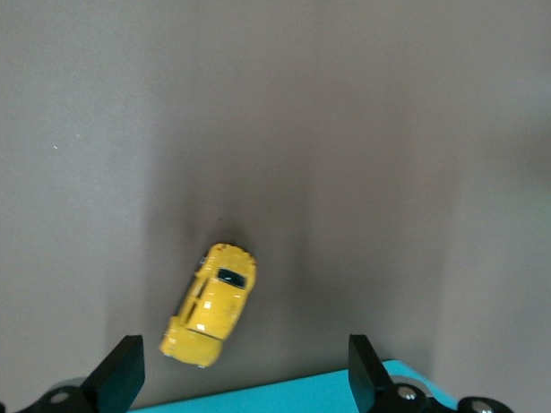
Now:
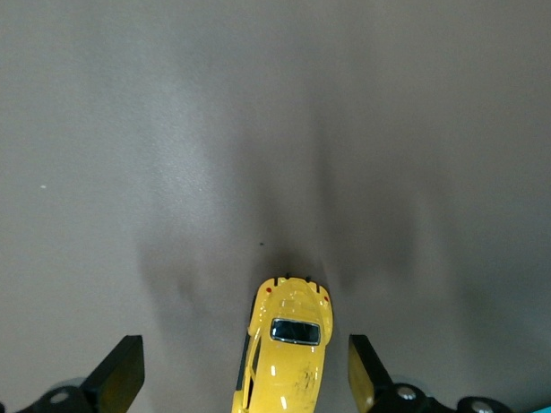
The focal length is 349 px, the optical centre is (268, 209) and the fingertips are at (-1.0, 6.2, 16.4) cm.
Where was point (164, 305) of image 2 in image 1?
[152, 244]
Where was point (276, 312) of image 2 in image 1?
[222, 263]
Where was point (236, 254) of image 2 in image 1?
[201, 221]
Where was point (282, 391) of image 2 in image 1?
[215, 313]
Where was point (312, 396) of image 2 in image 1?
[232, 320]
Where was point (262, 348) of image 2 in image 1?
[207, 284]
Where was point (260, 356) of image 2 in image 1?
[205, 289]
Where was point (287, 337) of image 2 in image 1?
[227, 280]
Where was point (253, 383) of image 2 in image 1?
[195, 307]
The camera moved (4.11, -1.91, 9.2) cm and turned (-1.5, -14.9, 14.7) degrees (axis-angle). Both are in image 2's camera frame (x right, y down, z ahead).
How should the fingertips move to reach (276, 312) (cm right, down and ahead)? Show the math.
Same point in image 1: (222, 263)
Lens distortion: small
Corrected for the turn = (222, 263) rotated by (1.5, 14.9, -14.7) degrees = (326, 252)
Shift in y = 252 - 312 = -60 px
Pixels from centre = 252 - 209 = 43 px
Depth = (focal length × move down - pixels from centre × move ahead) / shift = (349 × (-1.91) - 43 × 9.2) / (-60) = (-666.59 - 395.6) / (-60) = -1062.19 / (-60) = 17.7 cm
Right of the camera = (x - centre x) × depth / focal length = (276 - 268) × 17.7 / 349 = 0.4 cm
Down from the camera = (y - centre y) × depth / focal length = (312 - 209) × 17.7 / 349 = 5.2 cm
From the fingertips = (right, down, depth) - fingertips = (0.4, 5.2, 17.7) - (-1.0, 6.2, 16.4) = (1.4, -1.0, 1.3) cm
Between the fingers? maybe
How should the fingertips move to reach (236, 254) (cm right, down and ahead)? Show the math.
Same point in image 1: (201, 221)
Lens distortion: small
Corrected for the turn = (201, 221) rotated by (1.5, 14.9, -14.7) degrees = (296, 217)
Shift in x = 296 - 236 = 60 px
Pixels from centre = 296 - 268 = 28 px
Depth = (focal length × move right - pixels from centre × move ahead) / shift = (349 × 4.11 - 28 × 9.2) / 60 = (1434.39 - 257.6) / 60 = 1176.79 / 60 = 19.6 cm
Right of the camera = (x - centre x) × depth / focal length = (236 - 268) × 19.6 / 349 = -1.8 cm
Down from the camera = (y - centre y) × depth / focal length = (254 - 209) × 19.6 / 349 = 2.5 cm
From the fingertips = (right, down, depth) - fingertips = (-1.8, 2.5, 19.6) - (-1.0, 6.2, 16.4) = (-0.8, -3.7, 3.2) cm
Between the fingers? no
